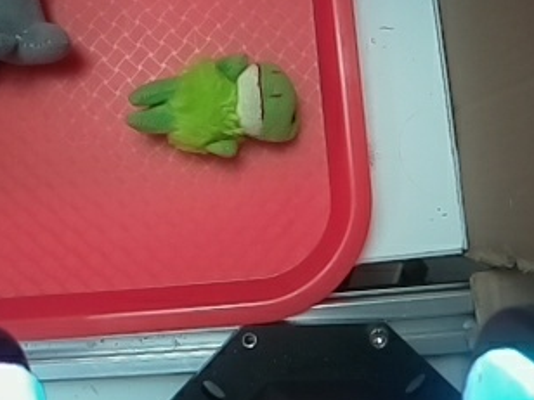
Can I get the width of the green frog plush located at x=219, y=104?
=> about 45 millimeters
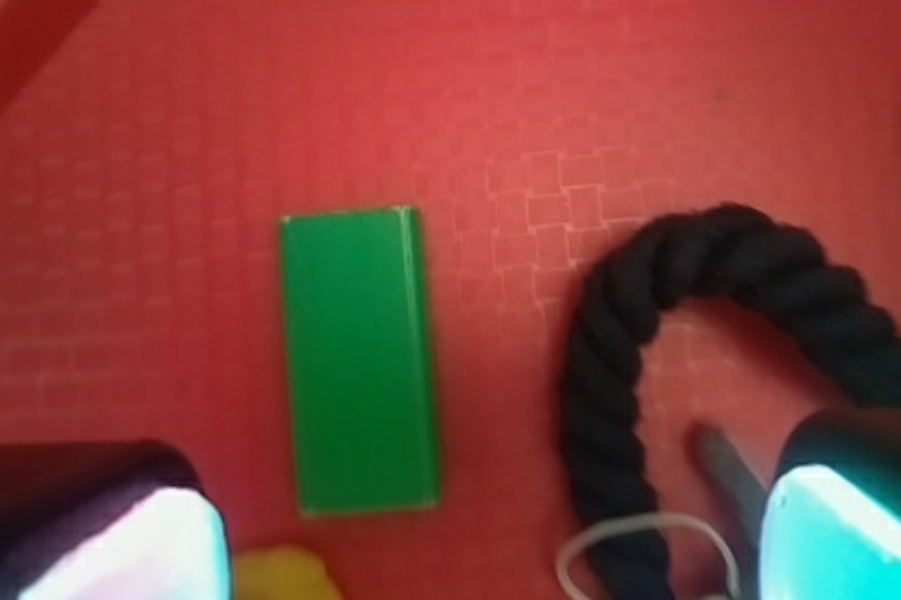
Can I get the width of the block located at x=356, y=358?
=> about 31 millimeters
